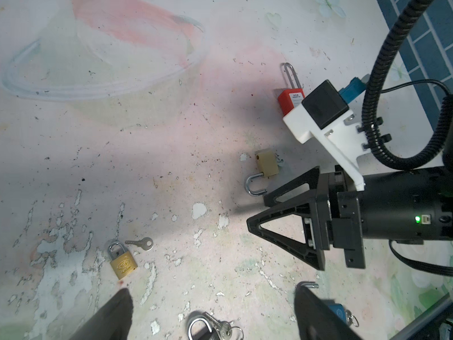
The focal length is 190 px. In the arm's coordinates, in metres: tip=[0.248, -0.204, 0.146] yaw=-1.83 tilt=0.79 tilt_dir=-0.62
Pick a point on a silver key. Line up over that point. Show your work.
Silver key: at (144, 243)
Spot straight below the gripper: (169, 264)
Offset right in the picture ≈ -0.030 m
Offset up in the picture ≈ 0.022 m
Picture right, in the arm's axes = (cos(yaw), sin(yaw)) = (cos(-1.83), sin(-1.83)) = (-0.256, -0.967)
Picture up, in the arm's axes = (-sin(yaw), cos(yaw)) = (0.967, -0.256)
Move = offset right * picture right + offset up * picture up = -0.030 * (-0.256, -0.967) + 0.022 * (0.967, -0.256) = (0.029, 0.023) m
New position = tip + move = (0.248, -0.204) + (0.029, 0.023) = (0.277, -0.181) m
Length of the move = sqrt(0.029^2 + 0.023^2) = 0.037 m
Lined up to begin with (within 0.02 m)? 0.037 >= 0.02, so no
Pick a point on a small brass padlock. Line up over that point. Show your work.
Small brass padlock: at (123, 263)
Spot straight below the gripper: (169, 264)
Offset right in the picture ≈ -0.050 m
Offset up in the picture ≈ 0.003 m
Picture right, in the arm's axes = (cos(yaw), sin(yaw)) = (cos(-1.83), sin(-1.83)) = (-0.256, -0.967)
Picture up, in the arm's axes = (-sin(yaw), cos(yaw)) = (0.967, -0.256)
Move = offset right * picture right + offset up * picture up = -0.050 * (-0.256, -0.967) + 0.003 * (0.967, -0.256) = (0.016, 0.048) m
New position = tip + move = (0.248, -0.204) + (0.016, 0.048) = (0.264, -0.156) m
Length of the move = sqrt(0.016^2 + 0.048^2) = 0.051 m
Lined up to begin with (within 0.02 m)? 0.051 >= 0.02, so no
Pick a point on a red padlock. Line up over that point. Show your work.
Red padlock: at (291, 97)
Spot straight below the gripper: (169, 264)
Offset right in the picture ≈ 0.180 m
Offset up in the picture ≈ 0.233 m
Picture right, in the arm's axes = (cos(yaw), sin(yaw)) = (cos(-1.83), sin(-1.83)) = (-0.256, -0.967)
Picture up, in the arm's axes = (-sin(yaw), cos(yaw)) = (0.967, -0.256)
Move = offset right * picture right + offset up * picture up = 0.180 * (-0.256, -0.967) + 0.233 * (0.967, -0.256) = (0.179, -0.234) m
New position = tip + move = (0.248, -0.204) + (0.179, -0.234) = (0.427, -0.438) m
Length of the move = sqrt(0.179^2 + (-0.234)^2) = 0.295 m
Lined up to begin with (within 0.02 m)? 0.295 >= 0.02, so no
